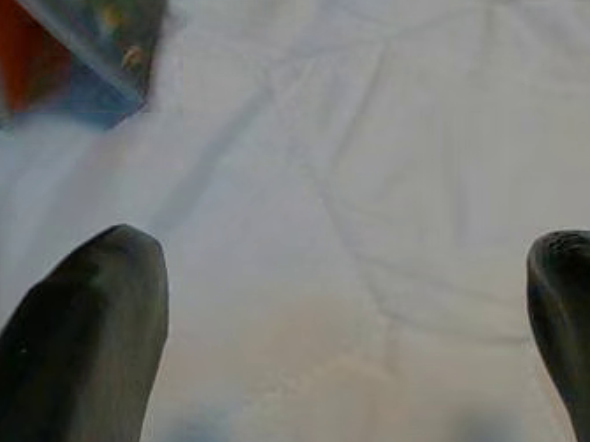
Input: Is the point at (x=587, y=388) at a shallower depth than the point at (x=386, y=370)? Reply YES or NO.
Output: YES.
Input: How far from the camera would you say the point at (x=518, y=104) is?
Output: Approximately 21.2 cm.
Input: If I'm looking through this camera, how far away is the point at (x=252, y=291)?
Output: Approximately 18.0 cm.
